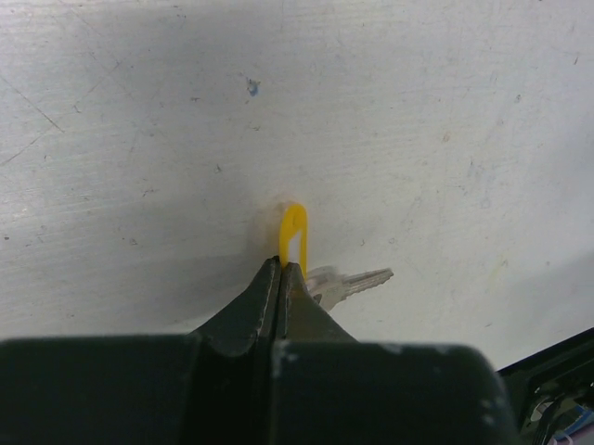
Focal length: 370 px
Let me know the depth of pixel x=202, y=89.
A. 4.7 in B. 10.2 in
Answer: A.
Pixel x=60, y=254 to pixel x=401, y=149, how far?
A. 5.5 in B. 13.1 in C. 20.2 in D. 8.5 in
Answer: A.
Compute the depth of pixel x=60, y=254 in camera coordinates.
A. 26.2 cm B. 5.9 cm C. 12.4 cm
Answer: C.
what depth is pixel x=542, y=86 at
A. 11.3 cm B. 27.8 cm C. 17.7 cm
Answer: C.
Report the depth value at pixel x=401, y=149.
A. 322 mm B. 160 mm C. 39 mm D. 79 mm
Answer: B.
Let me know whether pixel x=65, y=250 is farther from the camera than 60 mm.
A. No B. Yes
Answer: B.
